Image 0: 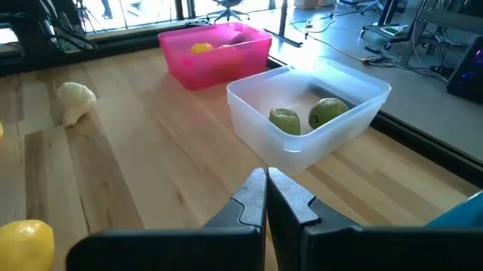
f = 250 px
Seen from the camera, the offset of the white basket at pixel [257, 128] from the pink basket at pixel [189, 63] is 0.100 m to the right, 0.105 m down and 0.113 m back.
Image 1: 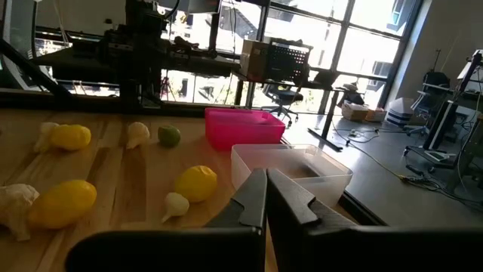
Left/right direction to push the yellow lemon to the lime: right.
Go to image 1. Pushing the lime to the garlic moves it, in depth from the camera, closer
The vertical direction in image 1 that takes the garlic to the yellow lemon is up.
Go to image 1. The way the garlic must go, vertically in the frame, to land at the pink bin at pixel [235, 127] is up.
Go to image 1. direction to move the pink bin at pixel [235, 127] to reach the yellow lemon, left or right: left
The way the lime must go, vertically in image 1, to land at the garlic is down.
